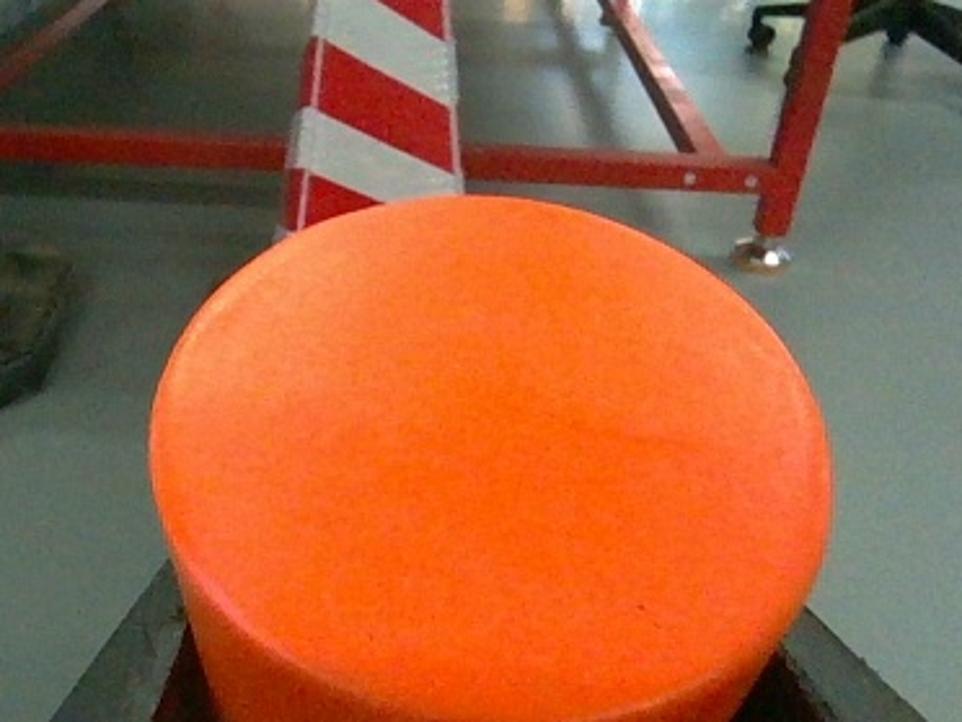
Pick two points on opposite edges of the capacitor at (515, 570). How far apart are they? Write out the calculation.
True size: about 3.9 cm
Edges: (177, 570), (818, 570)
Apparent size = 818 - 177 = 641 px
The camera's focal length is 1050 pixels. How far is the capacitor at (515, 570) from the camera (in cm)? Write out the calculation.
Depth = focal length * true size / apparent size = 1050 * 3.9 / 641 = 6.4 cm
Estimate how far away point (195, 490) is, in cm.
6.6
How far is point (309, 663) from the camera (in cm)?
6.0
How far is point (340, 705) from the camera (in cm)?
6.1
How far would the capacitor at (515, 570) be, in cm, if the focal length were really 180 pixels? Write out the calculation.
Depth = focal length * true size / apparent size = 180 * 3.9 / 641 = 1.1 cm
